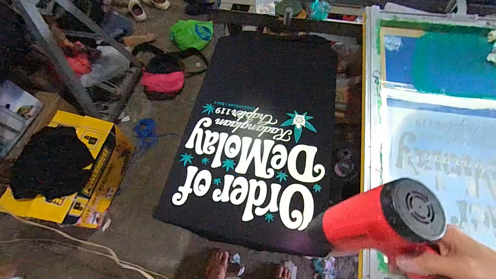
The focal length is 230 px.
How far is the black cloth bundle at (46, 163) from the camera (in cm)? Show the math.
Endpoints: (13, 163), (93, 163)
Actual size ≈ 41.1 cm
Size in the image = 93 − 13 = 80 px
Depth = focal length × actual size ÷ size in the image = 230 × 41.1 ÷ 80 = 118.2 cm
